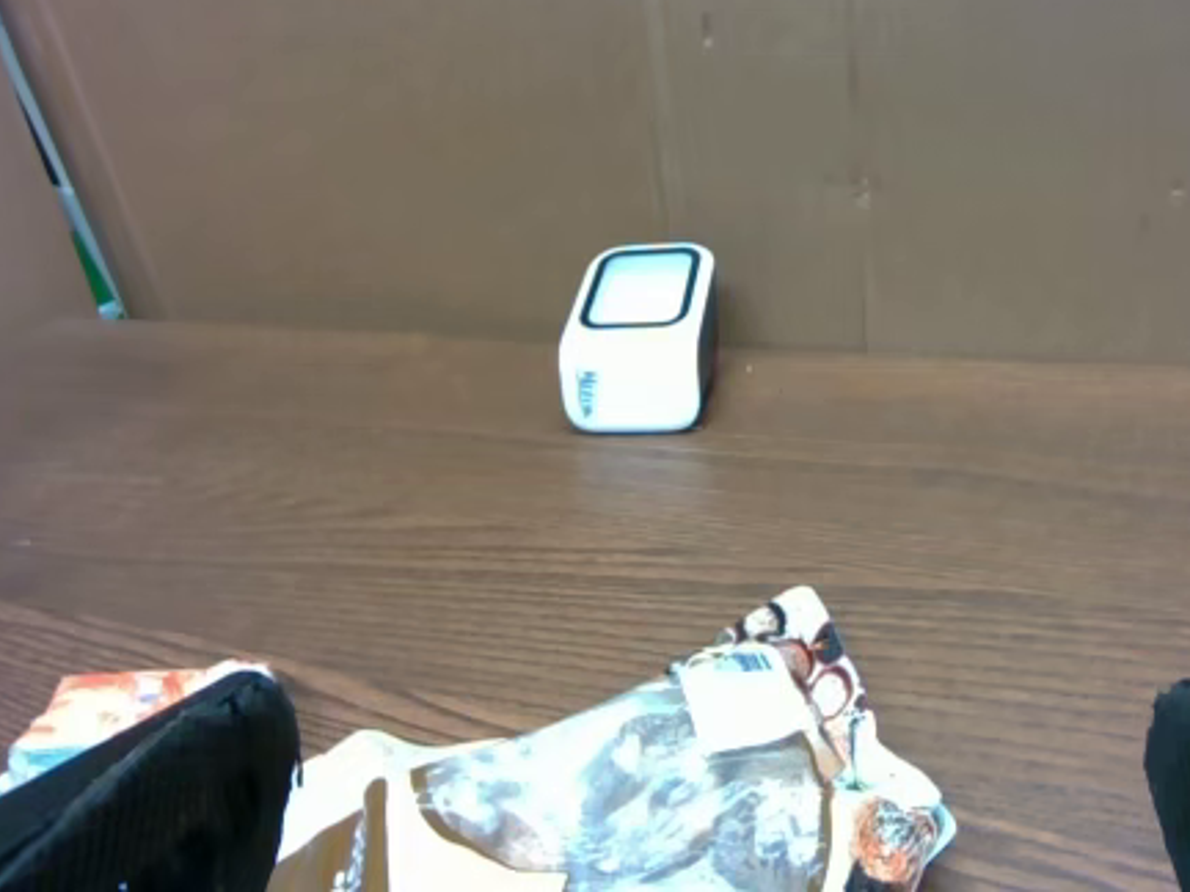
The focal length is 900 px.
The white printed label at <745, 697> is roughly 0.04 m across.
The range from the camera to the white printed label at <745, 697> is 0.31 m.
